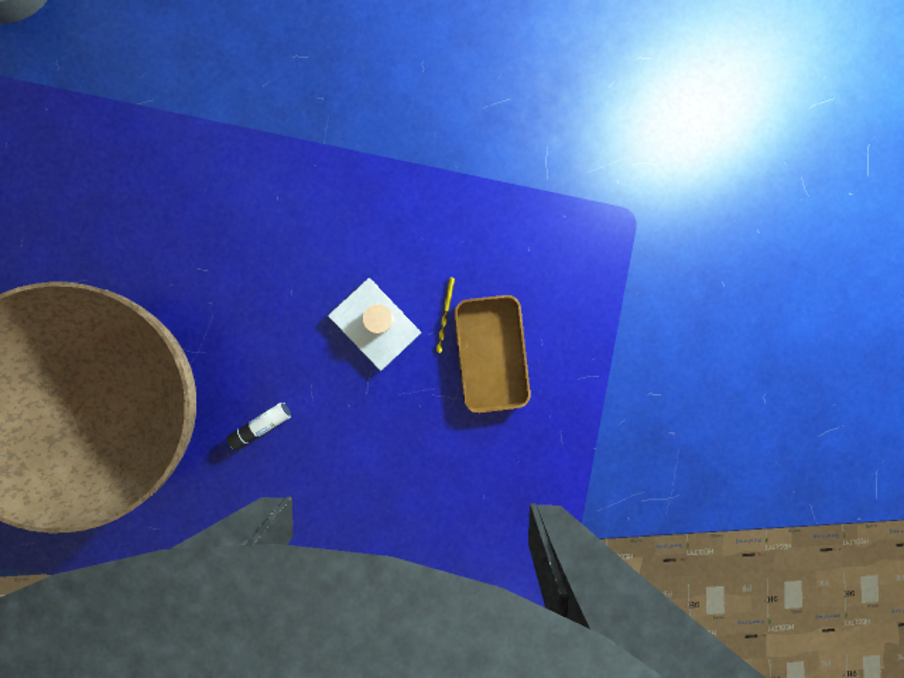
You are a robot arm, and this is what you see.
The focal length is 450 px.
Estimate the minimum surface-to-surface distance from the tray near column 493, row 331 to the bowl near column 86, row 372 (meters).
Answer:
0.197
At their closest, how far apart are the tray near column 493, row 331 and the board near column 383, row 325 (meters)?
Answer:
0.029
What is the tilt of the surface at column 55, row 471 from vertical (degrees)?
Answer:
48
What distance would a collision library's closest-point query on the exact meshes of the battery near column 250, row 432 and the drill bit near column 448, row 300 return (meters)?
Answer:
0.130
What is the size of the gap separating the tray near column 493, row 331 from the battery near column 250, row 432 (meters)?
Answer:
0.143
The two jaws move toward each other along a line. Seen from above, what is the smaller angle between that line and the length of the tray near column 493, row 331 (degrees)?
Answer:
82
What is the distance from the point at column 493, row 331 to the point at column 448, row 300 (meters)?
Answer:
0.047
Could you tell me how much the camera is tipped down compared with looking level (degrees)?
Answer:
86
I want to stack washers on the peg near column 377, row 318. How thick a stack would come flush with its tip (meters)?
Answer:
0.014
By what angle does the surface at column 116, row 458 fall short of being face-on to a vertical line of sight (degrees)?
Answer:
33
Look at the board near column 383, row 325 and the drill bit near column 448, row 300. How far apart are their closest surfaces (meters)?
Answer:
0.015
